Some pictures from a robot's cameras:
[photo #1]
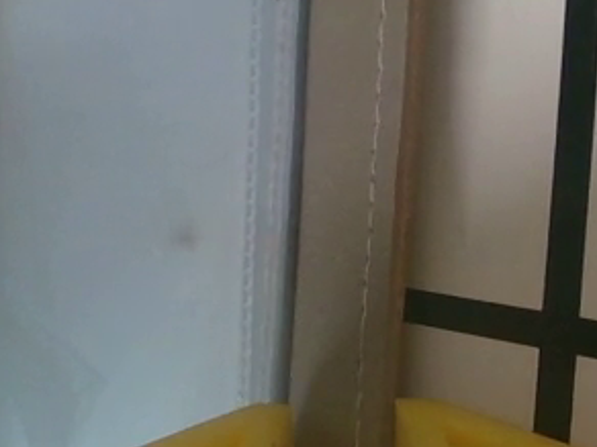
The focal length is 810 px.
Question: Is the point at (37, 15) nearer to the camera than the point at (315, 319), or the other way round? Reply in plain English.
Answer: Of the point at (315, 319) and the point at (37, 15), the camera is closer to the point at (315, 319).

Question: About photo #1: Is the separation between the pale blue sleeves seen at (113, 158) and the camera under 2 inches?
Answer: no

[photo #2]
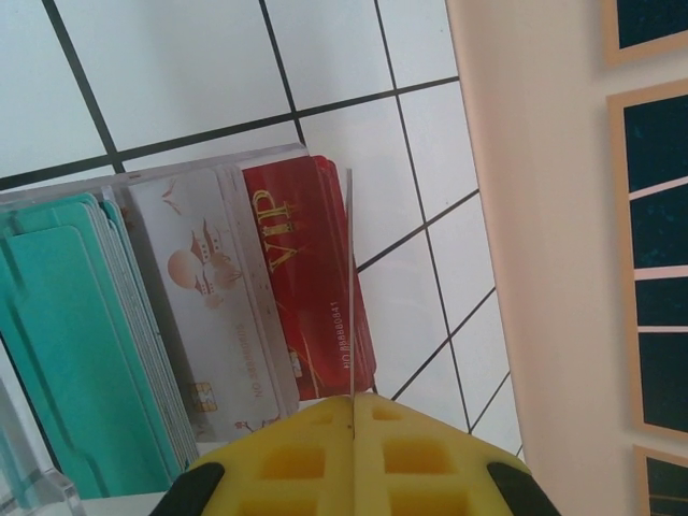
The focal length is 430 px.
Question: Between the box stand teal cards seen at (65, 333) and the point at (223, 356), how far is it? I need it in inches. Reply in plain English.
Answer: The real-world distance between the point at (223, 356) and the box stand teal cards seen at (65, 333) is approximately 1.8 inches.

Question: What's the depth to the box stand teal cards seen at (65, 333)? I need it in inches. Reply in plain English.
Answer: The box stand teal cards seen at (65, 333) is at a depth of 4.5 inches.

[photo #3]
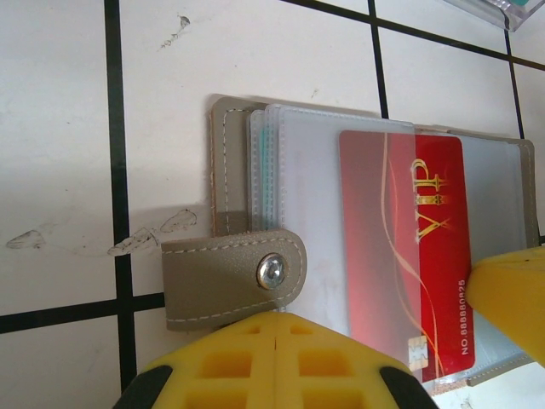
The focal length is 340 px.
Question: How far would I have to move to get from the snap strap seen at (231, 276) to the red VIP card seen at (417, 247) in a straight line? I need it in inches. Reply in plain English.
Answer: The straight-line distance between the snap strap seen at (231, 276) and the red VIP card seen at (417, 247) is 2.7 inches.

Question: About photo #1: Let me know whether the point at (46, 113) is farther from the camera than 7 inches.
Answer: no

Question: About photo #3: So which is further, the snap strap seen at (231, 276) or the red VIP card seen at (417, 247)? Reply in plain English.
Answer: Of the snap strap seen at (231, 276) and the red VIP card seen at (417, 247), the camera is farther from the red VIP card.

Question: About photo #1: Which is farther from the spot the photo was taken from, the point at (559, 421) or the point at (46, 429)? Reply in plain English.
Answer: Checking the point at (559, 421) against the point at (46, 429), the farther from the camera turns out to be the point at (46, 429).

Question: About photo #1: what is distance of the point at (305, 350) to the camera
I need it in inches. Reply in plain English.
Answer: Seen from the camera, the point at (305, 350) lies at a depth of 3.7 inches.

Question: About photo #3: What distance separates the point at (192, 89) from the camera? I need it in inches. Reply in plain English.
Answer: The point at (192, 89) lies at roughly 4.0 inches from the camera.

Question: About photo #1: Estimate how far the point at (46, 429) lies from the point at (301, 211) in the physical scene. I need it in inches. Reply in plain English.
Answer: The segment joining the point at (301, 211) and the point at (46, 429) has a length of 2.1 inches.

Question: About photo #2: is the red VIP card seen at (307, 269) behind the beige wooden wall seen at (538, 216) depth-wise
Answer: no

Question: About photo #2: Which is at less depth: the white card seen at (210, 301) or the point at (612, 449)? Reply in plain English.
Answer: Between the white card seen at (210, 301) and the point at (612, 449), the one that comes first in depth is the white card seen at (210, 301).

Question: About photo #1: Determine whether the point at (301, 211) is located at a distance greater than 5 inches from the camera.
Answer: no

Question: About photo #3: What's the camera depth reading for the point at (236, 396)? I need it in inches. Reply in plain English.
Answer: Relative to the camera, the point at (236, 396) sits at a depth of 2.3 inches.

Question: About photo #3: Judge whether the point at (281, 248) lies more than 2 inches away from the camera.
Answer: yes

